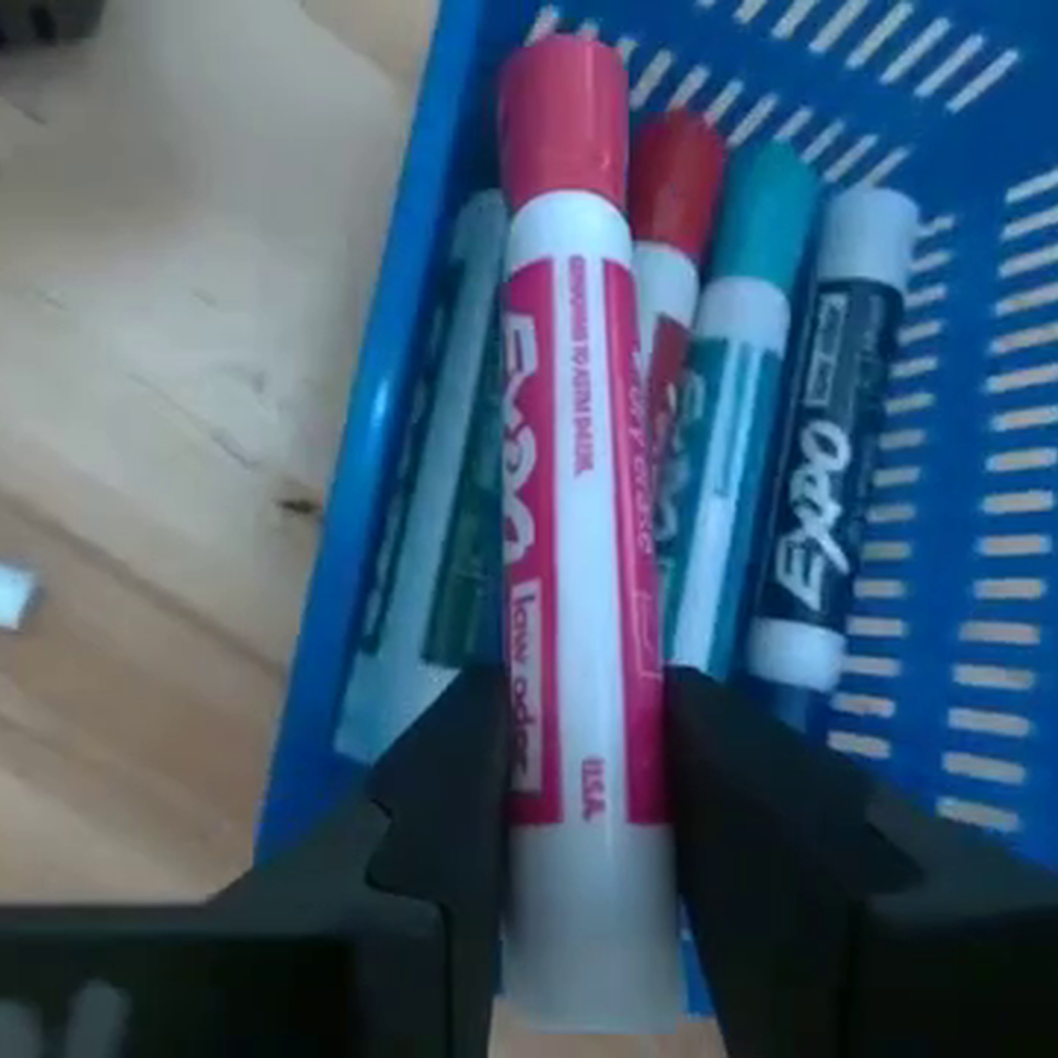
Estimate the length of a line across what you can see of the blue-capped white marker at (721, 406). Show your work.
True span ≈ 1.7 cm
Endpoints: (681, 399), (777, 416)
Span in pixels = √((777 − 681)² + (416 − 399)²) = 97 px
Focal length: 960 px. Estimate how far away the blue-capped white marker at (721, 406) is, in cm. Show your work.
Depth = focal length × true span / span in pixels = 960 × 1.7 / 97 = 16.8 cm
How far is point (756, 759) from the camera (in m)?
0.080
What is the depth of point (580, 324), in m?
0.107
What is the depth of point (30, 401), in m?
0.148
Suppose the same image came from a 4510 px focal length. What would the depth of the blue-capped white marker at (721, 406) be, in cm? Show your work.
Depth = focal length × true span / span in pixels = 4510 × 1.7 / 97 = 79.0 cm
